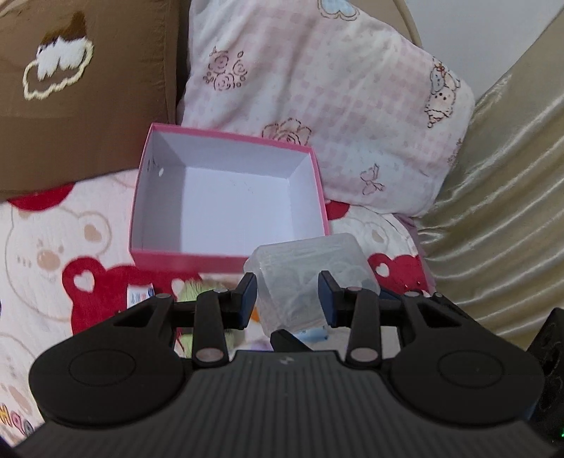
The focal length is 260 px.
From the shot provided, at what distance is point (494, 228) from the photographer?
0.637 m

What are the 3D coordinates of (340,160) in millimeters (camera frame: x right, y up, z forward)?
(111, 114, 509)

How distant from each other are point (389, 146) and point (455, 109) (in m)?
0.191

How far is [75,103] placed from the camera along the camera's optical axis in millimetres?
270

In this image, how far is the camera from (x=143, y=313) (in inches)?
3.08

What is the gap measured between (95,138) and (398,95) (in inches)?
20.95

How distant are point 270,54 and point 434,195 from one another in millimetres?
539

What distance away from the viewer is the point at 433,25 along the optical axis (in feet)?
1.432

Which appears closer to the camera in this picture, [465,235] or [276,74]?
[276,74]

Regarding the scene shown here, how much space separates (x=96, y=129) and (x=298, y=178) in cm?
37.6

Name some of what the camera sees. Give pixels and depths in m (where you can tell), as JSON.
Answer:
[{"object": "pink checked pillow", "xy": [335, 106], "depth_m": 0.430}, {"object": "clear plastic box", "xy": [303, 268]}, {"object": "brown pillow", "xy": [88, 106], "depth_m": 0.283}, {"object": "open pink box", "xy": [176, 259], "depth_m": 0.316}]

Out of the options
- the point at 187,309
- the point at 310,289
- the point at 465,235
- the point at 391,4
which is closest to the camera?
the point at 187,309

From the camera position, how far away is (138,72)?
297 mm

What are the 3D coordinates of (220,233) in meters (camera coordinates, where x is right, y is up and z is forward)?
(-0.111, -0.027, 0.445)

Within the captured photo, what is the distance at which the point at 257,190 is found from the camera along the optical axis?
1.673ft

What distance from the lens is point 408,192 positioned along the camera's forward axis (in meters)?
0.573

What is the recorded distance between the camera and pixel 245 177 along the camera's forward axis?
511mm

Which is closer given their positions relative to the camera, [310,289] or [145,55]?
[310,289]
